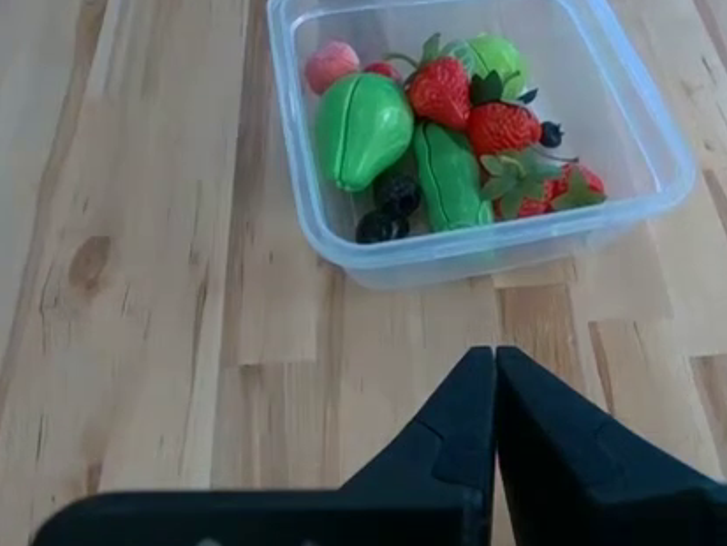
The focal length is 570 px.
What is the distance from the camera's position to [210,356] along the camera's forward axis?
0.903ft

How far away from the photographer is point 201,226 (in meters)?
0.308

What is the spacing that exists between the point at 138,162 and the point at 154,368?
4.71 inches

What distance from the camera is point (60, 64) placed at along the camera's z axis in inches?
14.34

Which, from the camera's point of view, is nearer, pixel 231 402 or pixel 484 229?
pixel 484 229

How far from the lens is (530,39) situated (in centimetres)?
32.4

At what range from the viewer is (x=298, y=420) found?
0.852ft

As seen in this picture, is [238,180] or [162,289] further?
[238,180]

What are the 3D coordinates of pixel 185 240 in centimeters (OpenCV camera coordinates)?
(-8.8, -1.6, 30.4)

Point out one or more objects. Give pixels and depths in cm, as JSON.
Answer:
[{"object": "tupperware", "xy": [453, 256], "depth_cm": 24.2}]

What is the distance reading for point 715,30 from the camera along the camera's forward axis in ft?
1.209

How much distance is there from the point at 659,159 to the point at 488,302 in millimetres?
104

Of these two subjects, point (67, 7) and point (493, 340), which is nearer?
point (493, 340)

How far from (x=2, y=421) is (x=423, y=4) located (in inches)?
11.08

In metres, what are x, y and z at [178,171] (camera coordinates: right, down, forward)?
(-0.098, -0.055, 0.325)

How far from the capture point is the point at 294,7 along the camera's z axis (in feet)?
0.966

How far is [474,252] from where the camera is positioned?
24.0cm

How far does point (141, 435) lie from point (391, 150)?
0.567ft
